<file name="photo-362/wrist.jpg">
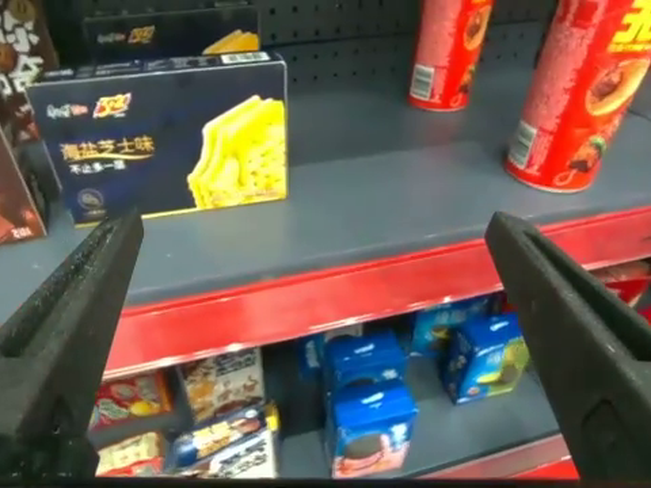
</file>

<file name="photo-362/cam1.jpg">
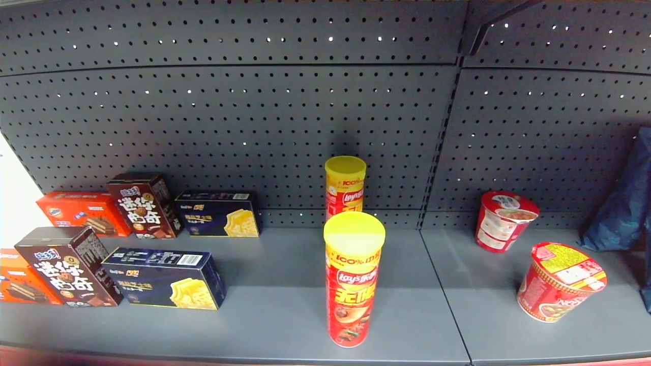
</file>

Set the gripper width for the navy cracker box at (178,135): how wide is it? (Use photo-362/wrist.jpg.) 4.2 in wide.
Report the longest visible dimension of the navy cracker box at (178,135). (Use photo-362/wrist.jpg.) It comes to about 6.3 in.
